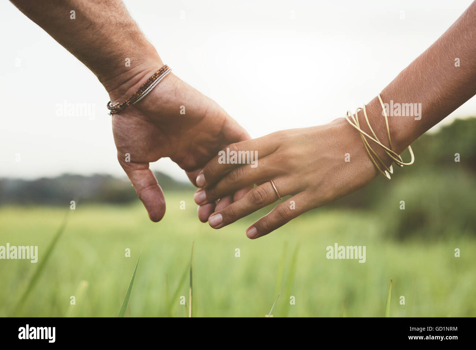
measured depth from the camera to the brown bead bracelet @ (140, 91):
330 millimeters.
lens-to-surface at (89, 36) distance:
296 millimeters.
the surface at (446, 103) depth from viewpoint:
287 millimeters.
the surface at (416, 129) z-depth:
295 millimeters.
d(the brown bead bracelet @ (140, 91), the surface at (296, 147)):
142 millimeters.
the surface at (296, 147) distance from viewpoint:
321 millimeters.
